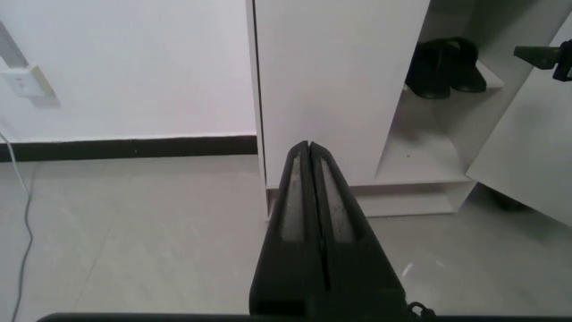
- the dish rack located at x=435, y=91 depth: Not in this picture.
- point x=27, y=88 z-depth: 515mm.
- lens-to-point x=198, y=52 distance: 508mm.
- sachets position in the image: Can't see any sachets.
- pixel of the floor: x=134, y=233
